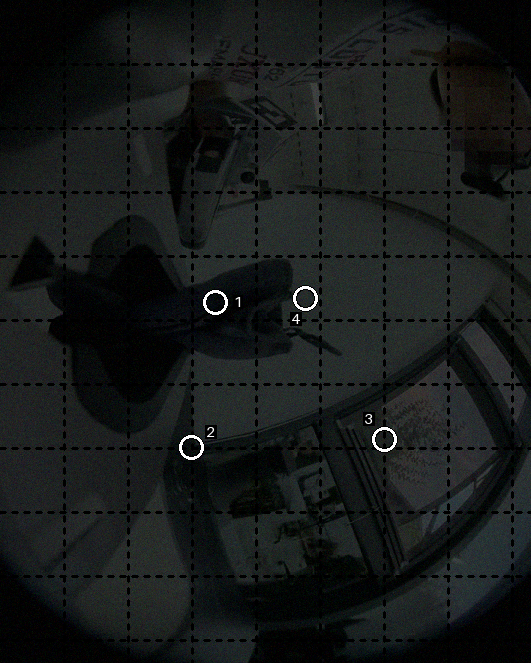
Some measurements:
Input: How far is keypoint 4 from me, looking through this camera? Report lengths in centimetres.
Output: roughly 49.5 cm
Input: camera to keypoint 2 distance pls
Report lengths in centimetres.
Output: roughly 23.6 cm
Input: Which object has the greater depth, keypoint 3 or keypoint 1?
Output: keypoint 3
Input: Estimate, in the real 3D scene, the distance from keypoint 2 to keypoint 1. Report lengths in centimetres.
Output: roughly 31.0 cm
